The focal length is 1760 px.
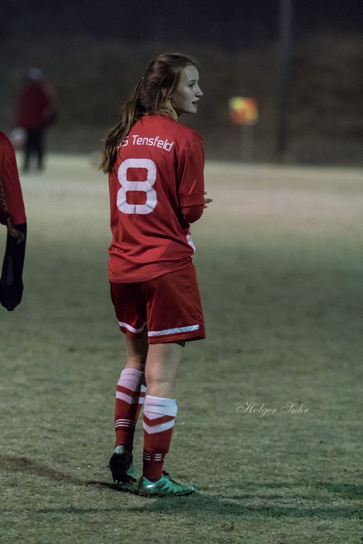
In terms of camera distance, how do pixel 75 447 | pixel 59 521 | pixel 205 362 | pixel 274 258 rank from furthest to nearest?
1. pixel 274 258
2. pixel 205 362
3. pixel 75 447
4. pixel 59 521

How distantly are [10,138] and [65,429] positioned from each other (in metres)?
51.0

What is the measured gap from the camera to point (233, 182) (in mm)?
35750

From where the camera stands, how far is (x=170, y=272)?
5.74 m

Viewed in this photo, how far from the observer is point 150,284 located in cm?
575

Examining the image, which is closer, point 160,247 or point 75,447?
point 160,247

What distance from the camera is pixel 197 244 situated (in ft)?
64.5

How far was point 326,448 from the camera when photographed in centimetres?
715

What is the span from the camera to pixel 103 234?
20891 mm

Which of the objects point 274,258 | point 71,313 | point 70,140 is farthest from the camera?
point 70,140

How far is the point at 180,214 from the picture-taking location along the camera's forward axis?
19.4ft

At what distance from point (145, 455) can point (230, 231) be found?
16.3 metres

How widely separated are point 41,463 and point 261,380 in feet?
9.42

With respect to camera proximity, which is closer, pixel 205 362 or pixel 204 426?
pixel 204 426

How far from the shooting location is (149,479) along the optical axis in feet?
19.4

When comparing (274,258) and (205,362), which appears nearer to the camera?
(205,362)

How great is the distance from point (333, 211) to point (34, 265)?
1086 centimetres

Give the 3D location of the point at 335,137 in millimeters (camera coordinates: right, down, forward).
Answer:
(6714, -5878, 76687)

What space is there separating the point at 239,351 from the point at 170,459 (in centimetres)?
374

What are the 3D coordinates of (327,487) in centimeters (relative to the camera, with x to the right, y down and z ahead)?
(52, 77, 624)

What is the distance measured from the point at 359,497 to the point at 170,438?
683mm

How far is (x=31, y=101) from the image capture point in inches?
1462

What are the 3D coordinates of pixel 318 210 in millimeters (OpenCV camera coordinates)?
(2079, -941, 26703)
